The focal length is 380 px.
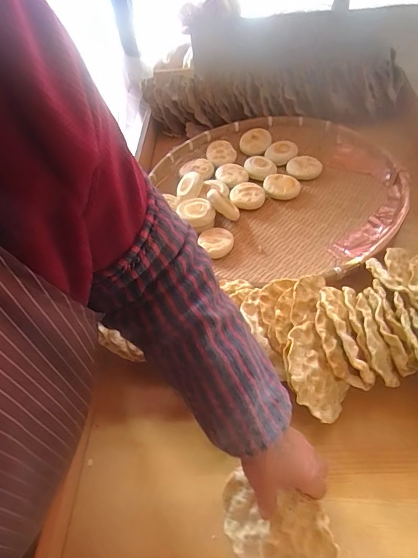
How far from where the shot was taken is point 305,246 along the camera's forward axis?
2.304 feet

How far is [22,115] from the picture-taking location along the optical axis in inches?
6.91

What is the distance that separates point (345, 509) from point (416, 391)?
18.9 centimetres

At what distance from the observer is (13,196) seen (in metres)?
0.19

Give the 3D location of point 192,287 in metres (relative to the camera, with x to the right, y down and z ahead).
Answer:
(-0.016, 0.008, 0.366)

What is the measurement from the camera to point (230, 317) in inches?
15.02

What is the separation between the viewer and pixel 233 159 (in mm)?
861

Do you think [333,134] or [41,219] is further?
[333,134]

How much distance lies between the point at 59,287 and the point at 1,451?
96 mm

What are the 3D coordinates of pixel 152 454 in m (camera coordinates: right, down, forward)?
(-0.075, 0.236, 0.512)

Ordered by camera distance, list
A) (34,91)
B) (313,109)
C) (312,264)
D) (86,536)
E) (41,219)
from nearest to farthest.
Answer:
(34,91), (41,219), (86,536), (312,264), (313,109)

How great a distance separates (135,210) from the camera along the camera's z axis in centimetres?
30.1

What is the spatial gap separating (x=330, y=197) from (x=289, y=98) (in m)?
0.29

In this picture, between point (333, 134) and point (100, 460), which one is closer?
point (100, 460)

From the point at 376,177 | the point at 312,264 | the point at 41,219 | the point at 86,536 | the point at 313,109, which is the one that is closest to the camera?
the point at 41,219

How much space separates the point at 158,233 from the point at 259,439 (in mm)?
215

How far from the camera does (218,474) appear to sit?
0.48 metres

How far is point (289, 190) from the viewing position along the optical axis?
0.77 meters

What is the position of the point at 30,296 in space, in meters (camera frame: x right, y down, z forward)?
(-0.098, 0.010, 0.215)

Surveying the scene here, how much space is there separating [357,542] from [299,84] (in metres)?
0.85

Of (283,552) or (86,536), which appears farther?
(86,536)

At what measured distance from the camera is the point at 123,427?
0.54 metres

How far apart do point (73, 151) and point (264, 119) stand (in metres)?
0.77
